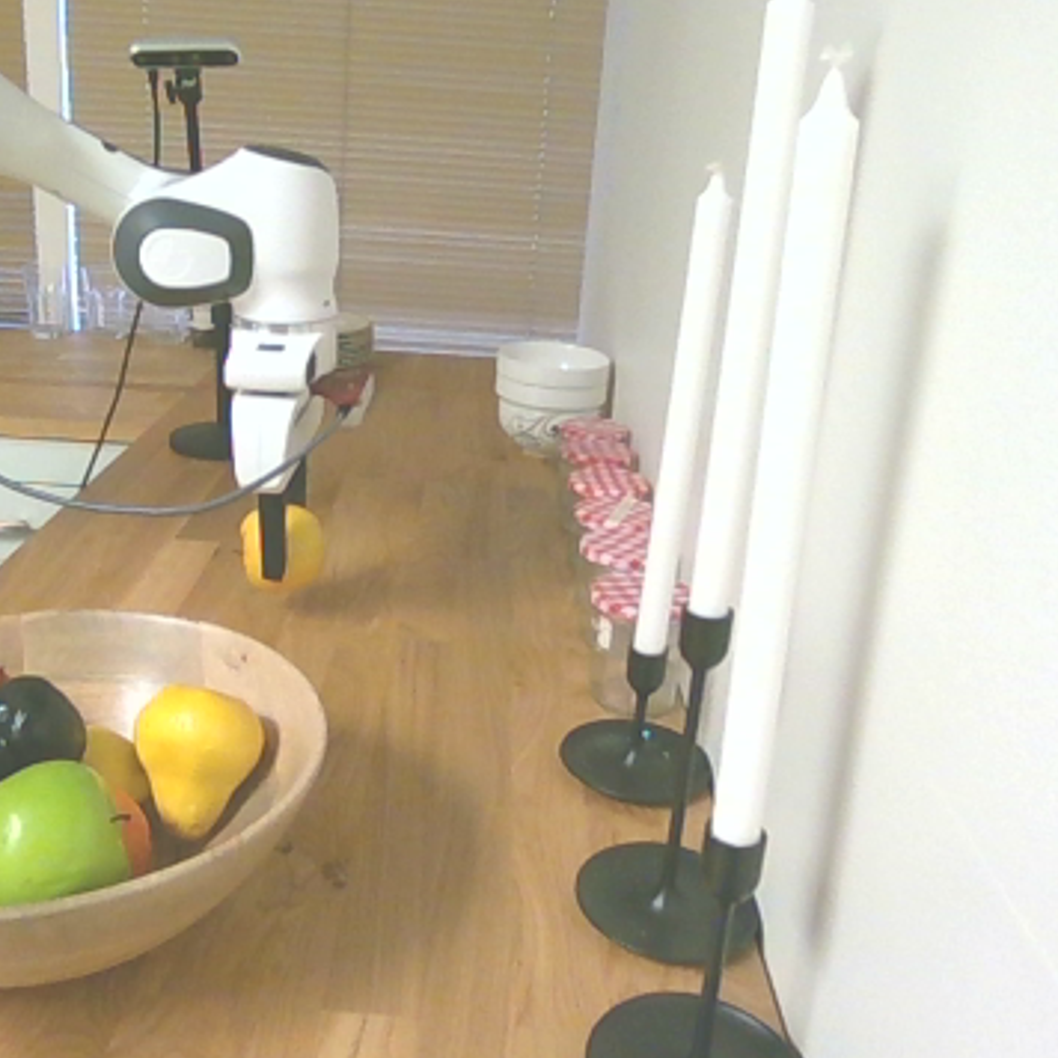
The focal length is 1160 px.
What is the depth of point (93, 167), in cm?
97.3
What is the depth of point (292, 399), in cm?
89.5
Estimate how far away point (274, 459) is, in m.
0.896
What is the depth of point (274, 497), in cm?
95.8
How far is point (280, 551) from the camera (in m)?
0.984
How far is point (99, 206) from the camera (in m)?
0.988
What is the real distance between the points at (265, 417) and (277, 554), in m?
0.146
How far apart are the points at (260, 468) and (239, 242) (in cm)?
17.2
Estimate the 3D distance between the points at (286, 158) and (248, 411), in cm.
19.3
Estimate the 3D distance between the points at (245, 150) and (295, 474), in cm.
28.7
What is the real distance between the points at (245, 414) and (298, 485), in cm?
16.2
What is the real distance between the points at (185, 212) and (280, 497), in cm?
23.9
